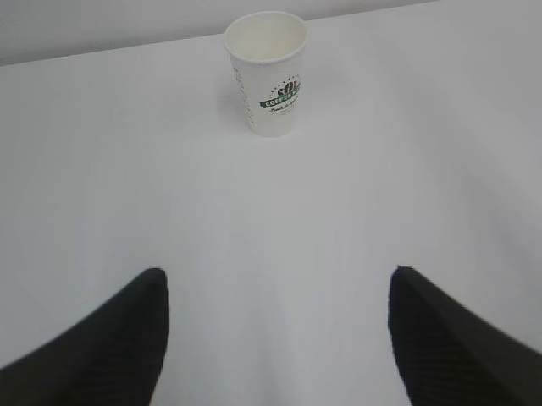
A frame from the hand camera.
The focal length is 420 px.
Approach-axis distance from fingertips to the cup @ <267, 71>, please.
0.319 metres
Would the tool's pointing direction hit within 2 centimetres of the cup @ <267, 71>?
no
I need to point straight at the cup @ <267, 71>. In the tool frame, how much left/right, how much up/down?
0.008 metres left and 0.034 metres up
